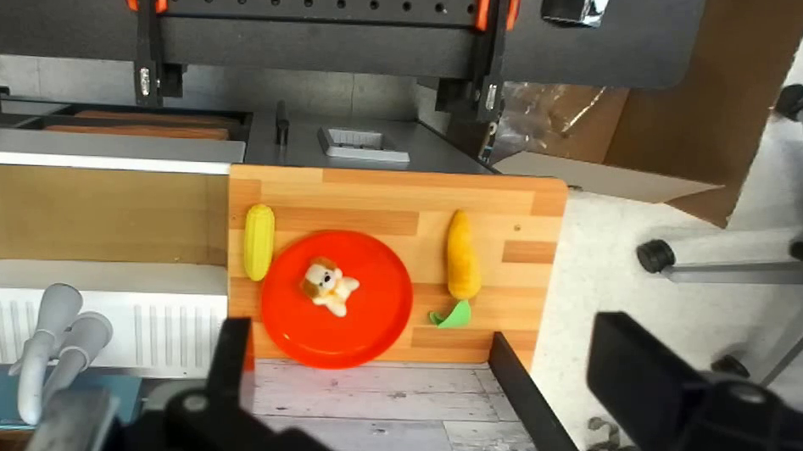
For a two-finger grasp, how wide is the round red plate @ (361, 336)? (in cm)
17.6 centimetres
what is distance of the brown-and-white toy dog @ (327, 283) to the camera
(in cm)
68.7 centimetres
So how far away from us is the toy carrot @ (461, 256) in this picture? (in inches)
27.4 inches
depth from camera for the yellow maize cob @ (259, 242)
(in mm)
670 millimetres
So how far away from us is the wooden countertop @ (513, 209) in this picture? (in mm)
710 millimetres
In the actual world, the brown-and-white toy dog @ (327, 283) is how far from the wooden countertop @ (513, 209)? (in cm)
22.9 centimetres
